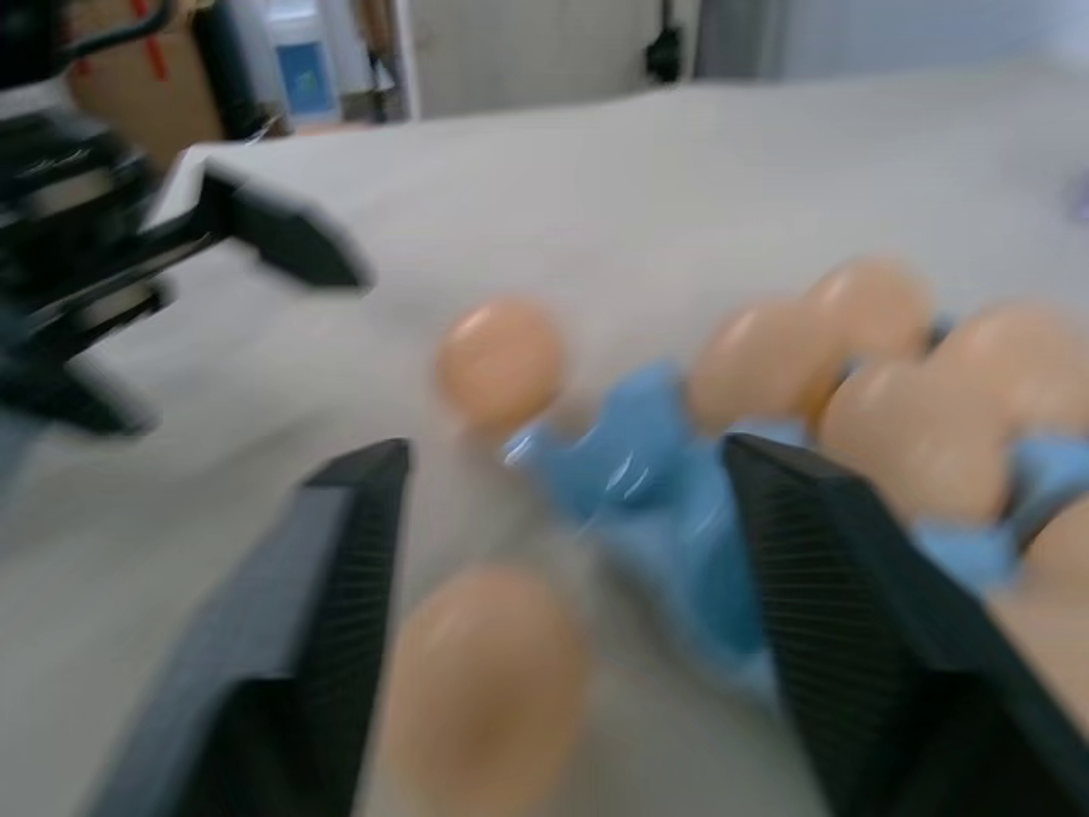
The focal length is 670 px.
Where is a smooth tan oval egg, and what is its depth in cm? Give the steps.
Location: (909, 426)
Opposite edges: (851, 377), (1001, 508)
Size in the image = √((1001 − 851)² + (508 − 377)²) = 199 px
True size ≈ 4.4 cm
Depth = focal length × true size ÷ size in the image = 670 × 4.4 ÷ 199 = 14.8 cm
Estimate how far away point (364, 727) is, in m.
0.07
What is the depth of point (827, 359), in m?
0.19
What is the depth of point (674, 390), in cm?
19.7
